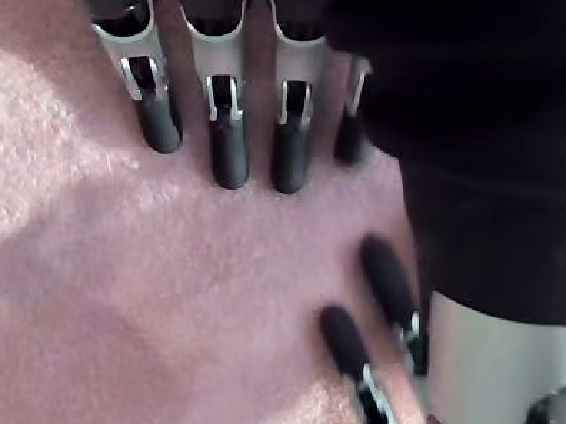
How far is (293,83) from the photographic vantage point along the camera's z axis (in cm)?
14.8

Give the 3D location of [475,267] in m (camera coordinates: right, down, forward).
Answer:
(0.028, 0.008, 0.062)

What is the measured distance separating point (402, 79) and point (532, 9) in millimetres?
17

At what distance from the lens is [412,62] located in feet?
0.17

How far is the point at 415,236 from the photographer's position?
74 mm

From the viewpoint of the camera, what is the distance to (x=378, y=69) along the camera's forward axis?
0.06 metres

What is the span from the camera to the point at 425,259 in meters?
0.07

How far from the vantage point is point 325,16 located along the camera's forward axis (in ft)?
0.20

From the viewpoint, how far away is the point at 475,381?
75 mm

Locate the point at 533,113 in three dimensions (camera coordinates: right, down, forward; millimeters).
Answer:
(29, -11, 48)

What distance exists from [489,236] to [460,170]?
11 millimetres

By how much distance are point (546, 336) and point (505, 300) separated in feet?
0.04

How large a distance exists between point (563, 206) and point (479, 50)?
2.2 cm

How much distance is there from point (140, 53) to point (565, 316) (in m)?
0.13

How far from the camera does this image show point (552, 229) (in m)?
0.06

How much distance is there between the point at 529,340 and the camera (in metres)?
0.07

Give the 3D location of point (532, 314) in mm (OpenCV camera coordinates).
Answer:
(38, 16, 64)
